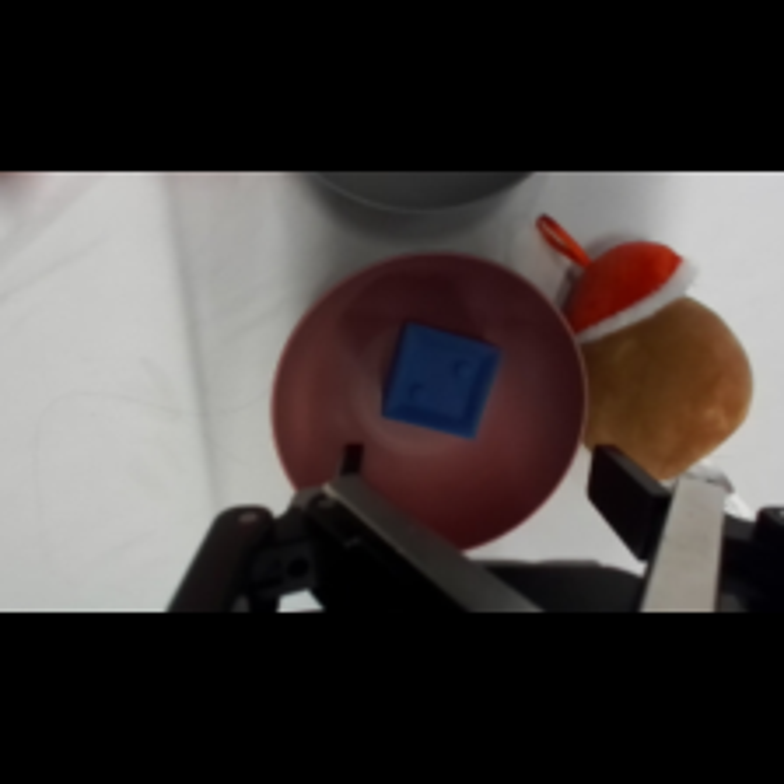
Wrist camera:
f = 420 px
### Let me know the depth of the pink bowl at 316,376. Report lengths in mm. Just the number.
253

### What's the actual width across the blue cube at 439,379 in mm? Just the number.
60

